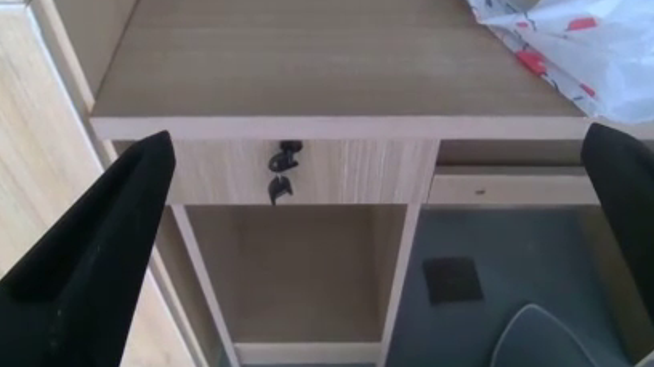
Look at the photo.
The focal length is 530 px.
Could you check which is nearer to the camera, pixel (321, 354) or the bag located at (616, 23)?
the bag located at (616, 23)
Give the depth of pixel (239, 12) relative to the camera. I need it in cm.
57.0 cm
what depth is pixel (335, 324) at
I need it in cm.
97.3 cm
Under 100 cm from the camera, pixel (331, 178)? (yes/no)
yes
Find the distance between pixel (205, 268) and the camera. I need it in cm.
72.4 cm
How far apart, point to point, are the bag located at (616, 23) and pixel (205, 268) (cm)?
55.8 cm
